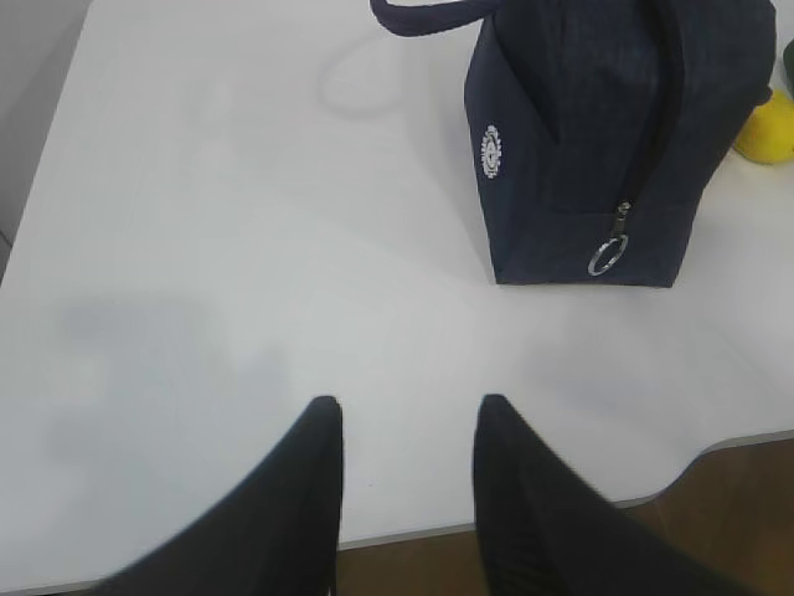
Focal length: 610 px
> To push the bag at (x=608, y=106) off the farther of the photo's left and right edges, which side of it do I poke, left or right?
right
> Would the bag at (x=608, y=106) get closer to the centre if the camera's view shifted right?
yes
